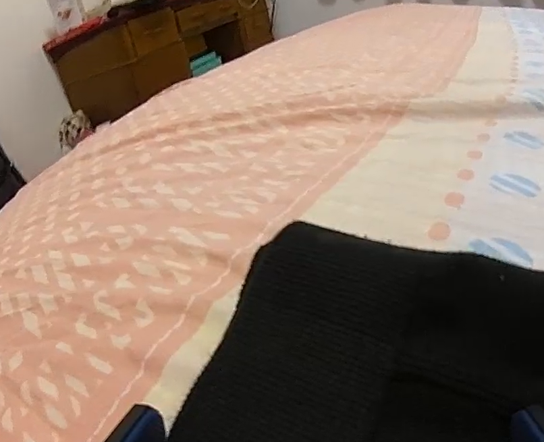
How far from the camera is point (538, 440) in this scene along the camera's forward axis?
68 mm

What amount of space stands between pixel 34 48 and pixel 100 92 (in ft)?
1.500

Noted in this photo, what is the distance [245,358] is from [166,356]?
45mm

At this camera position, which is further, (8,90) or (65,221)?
(8,90)

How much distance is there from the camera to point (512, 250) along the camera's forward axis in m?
0.159

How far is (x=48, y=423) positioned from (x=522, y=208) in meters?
0.235

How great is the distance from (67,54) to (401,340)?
204.4cm

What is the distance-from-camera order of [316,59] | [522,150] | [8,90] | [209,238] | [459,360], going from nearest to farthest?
[459,360] → [209,238] → [522,150] → [316,59] → [8,90]

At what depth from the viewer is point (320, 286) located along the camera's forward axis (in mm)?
119

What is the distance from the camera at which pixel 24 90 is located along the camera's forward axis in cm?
163.7

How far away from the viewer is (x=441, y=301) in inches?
4.26

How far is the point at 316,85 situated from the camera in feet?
1.322

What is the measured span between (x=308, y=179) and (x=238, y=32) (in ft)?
7.018

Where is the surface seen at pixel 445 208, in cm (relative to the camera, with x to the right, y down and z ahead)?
(8.6, -0.8, 19.4)

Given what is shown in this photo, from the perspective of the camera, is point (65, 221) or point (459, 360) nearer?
point (459, 360)

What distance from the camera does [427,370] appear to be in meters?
0.097

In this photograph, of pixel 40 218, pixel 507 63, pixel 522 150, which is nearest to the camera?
pixel 522 150

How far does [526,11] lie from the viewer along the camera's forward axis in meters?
0.960

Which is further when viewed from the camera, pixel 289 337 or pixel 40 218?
pixel 40 218

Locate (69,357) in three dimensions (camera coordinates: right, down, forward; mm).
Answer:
(-84, 51, 148)

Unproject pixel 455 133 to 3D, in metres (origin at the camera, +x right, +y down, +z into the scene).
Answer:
(0.128, -0.067, 0.270)

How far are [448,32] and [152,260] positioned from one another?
686mm

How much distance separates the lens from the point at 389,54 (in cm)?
50.4
